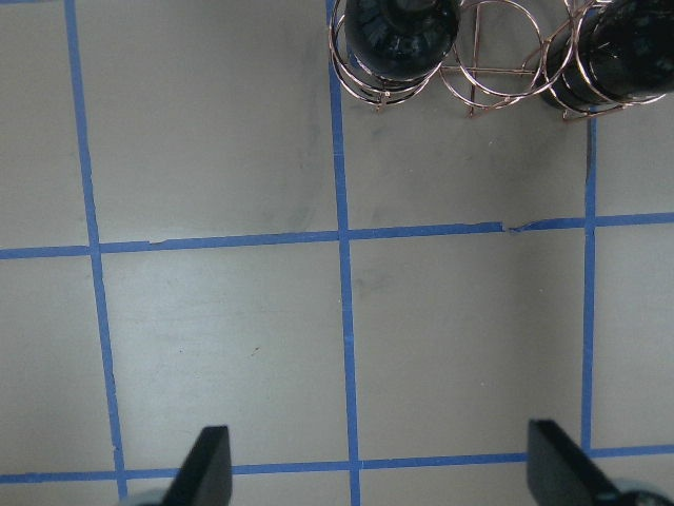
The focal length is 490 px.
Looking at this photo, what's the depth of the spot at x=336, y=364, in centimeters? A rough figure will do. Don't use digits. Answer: forty-nine centimetres
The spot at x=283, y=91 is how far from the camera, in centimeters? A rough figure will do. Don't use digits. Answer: forty-six centimetres
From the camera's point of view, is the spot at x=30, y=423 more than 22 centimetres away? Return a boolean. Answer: true
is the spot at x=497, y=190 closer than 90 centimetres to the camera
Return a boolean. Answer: true
